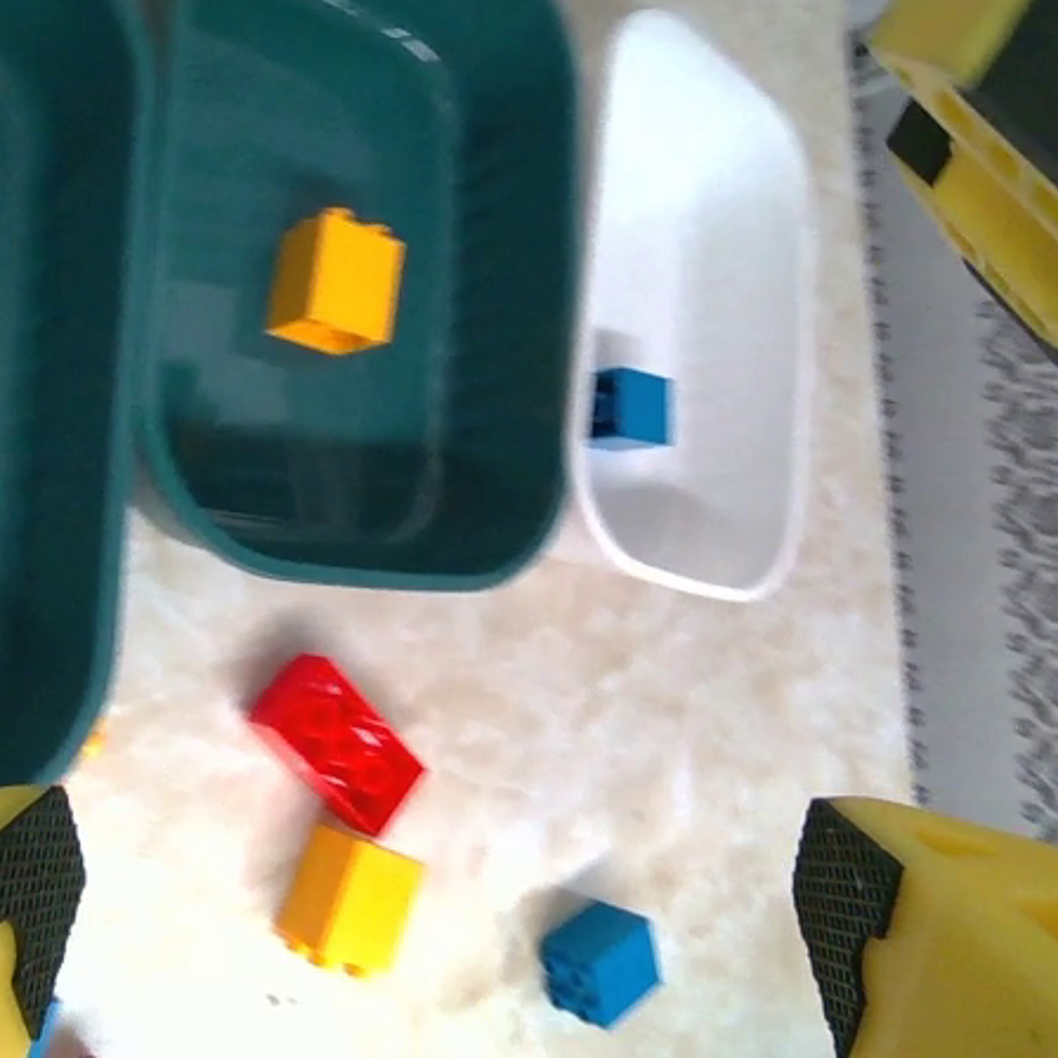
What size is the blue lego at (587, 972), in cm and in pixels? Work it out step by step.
Actual size ≈ 5.2 cm
Opposite edges: (553, 1001), (647, 925)
Size in the image = √((647 − 553)² + (1001 − 925)²) = 121 px
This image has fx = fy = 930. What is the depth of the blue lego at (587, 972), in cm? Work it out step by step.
Distance from the camera = focal length × actual size ÷ size in the image = 930 × 5.2 ÷ 121 = 40.0 cm
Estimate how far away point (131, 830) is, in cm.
30.0
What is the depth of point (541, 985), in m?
0.41
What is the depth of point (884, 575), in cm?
62.3
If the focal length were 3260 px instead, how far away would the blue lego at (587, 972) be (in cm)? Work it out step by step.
Distance from the camera = focal length × actual size ÷ size in the image = 3260 × 5.2 ÷ 121 = 140.1 cm
